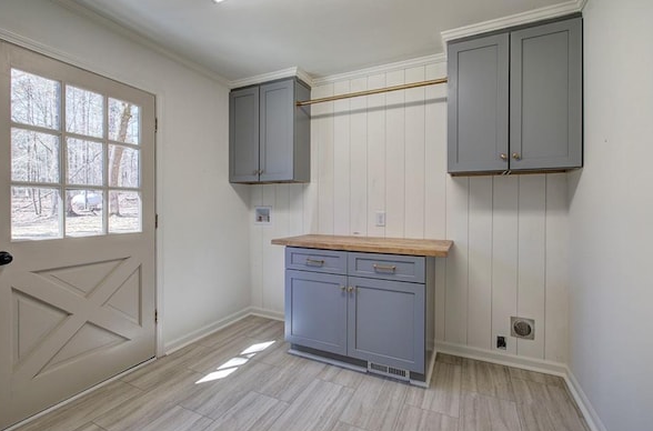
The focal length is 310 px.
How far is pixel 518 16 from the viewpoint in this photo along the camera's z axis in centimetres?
197

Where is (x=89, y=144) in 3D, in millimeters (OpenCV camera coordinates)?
(-1537, -459, 1983)

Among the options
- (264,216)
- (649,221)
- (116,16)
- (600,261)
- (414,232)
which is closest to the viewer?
(649,221)

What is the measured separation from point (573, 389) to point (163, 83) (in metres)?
3.63

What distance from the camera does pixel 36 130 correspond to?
1.73m

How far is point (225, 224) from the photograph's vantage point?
313 centimetres

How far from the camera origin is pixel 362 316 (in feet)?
7.32

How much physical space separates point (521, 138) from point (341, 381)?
79.8 inches

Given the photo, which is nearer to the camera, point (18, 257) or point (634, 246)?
point (634, 246)

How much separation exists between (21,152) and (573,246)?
3.36 m

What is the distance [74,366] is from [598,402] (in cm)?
299

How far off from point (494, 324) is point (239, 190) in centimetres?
265

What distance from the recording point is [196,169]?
2775mm

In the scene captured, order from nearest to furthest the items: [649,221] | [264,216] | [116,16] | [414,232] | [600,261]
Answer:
[649,221] < [600,261] < [116,16] < [414,232] < [264,216]

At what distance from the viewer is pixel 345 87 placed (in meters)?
2.92

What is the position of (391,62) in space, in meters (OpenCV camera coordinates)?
(0.57, -1.34, 2.67)

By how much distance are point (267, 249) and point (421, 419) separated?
2119 millimetres

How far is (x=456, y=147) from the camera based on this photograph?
2176 millimetres

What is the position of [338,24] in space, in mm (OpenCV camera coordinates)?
(81, -1324, 2109)

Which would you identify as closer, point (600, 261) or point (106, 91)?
point (600, 261)

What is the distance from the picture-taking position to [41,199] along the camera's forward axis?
5.78 feet

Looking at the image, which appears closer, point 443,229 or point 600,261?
point 600,261

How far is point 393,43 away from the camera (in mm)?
2349
